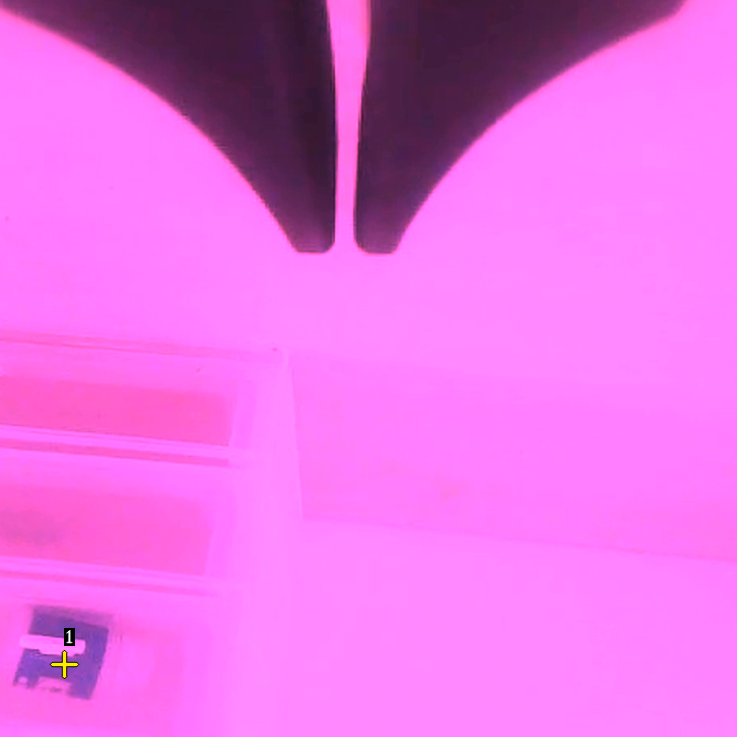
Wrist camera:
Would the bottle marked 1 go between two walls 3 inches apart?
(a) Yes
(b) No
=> a
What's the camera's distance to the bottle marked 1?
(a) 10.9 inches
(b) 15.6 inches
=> b
